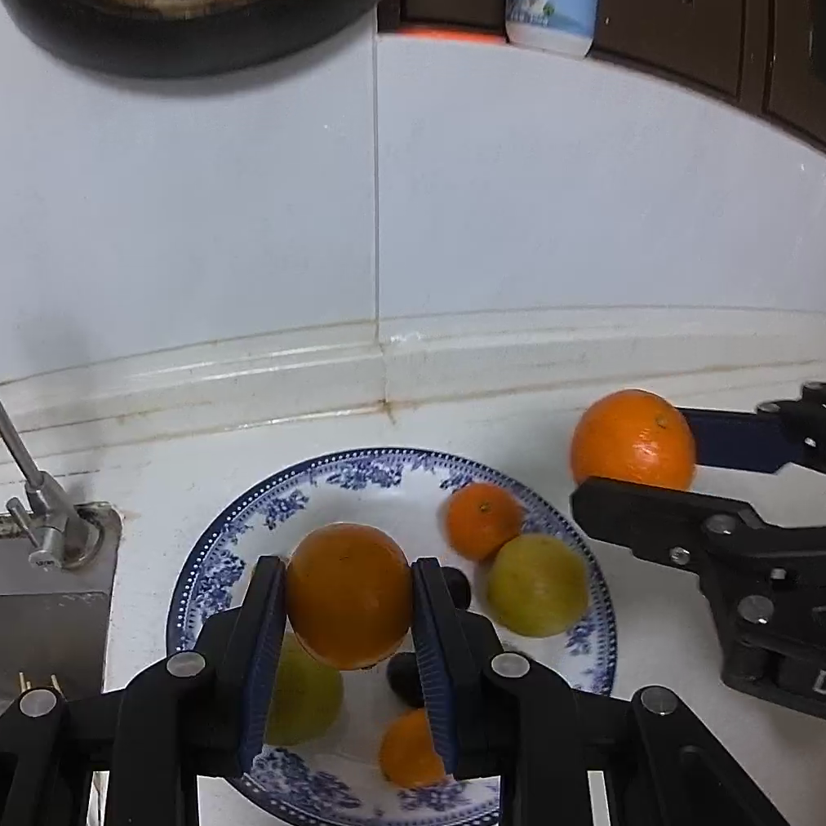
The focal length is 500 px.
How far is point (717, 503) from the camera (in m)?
0.096
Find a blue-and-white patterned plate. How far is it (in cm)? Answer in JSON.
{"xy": [327, 787], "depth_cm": 17.0}
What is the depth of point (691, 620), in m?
0.219
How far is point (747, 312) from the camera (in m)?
0.368
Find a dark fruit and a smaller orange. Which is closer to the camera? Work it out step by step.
Dark fruit: pixel (404, 676), depth ~ 19.5 cm
Smaller orange: pixel (481, 517), depth ~ 24.3 cm
Comparison: 19.5 < 24.3
Closer: dark fruit
